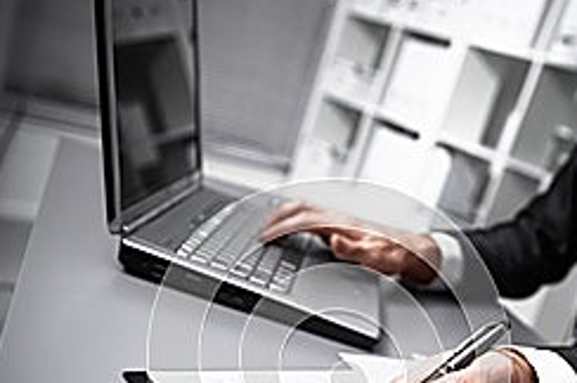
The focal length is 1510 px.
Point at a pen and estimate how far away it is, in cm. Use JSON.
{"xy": [448, 365], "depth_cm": 102.9}
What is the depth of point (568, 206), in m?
1.605
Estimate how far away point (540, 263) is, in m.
1.572
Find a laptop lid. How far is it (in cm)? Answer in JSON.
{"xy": [145, 79], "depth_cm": 133.2}
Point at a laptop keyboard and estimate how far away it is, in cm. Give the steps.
Pixel: (242, 251)
Endpoints: (190, 235), (296, 273)
Span in pixels = √((296 − 190)² + (273 − 235)²) = 113 px
Physical span ≈ 9.5 cm
Depth = focal length × physical span / span in pixels = 1510 × 9.5 / 113 = 126.9 cm
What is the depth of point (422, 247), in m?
1.391
